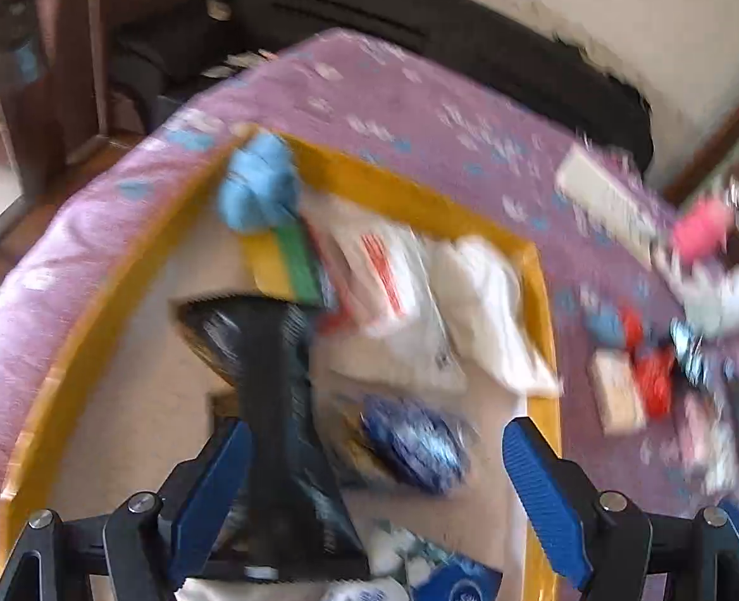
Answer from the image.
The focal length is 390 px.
In this picture, how far from the camera is the yellow-rimmed box @ column 145, row 355? Roughly is fine.
Answer: Approximately 17 centimeters.
What's the depth of the blue bag @ column 418, row 442 in this frame? Roughly is fine.
Answer: I'd estimate 17 centimeters.
Compute the depth of the blue cloth @ column 260, row 185 in camera coordinates. Roughly is fine.
Answer: Its depth is about 19 centimeters.
How far back from the lens is the spot at pixel column 105, row 86? Roughly is fine.
Answer: Close to 54 centimeters.
What depth does the camera see the spot at pixel column 467, row 61 at? Roughly is fine.
Answer: Maybe 121 centimeters.
How far back from the lens is the black pouch @ column 279, row 429? Roughly is fine.
Answer: Roughly 13 centimeters from the viewpoint.
How far away from the viewer does the spot at pixel column 381, row 31 sit? Roughly is fine.
Answer: The spot at pixel column 381, row 31 sits about 118 centimeters away.
checking depth order, the spot at pixel column 90, row 216 or the spot at pixel column 307, row 188 nearer the camera?
Answer: The spot at pixel column 90, row 216 is closest.
